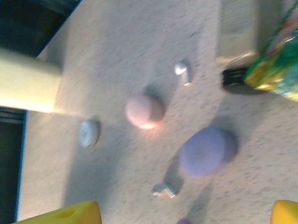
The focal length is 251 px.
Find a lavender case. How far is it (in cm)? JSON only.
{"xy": [208, 151], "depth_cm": 23.6}
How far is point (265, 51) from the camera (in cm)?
19.2
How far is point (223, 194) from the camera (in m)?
0.248
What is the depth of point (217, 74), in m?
0.277
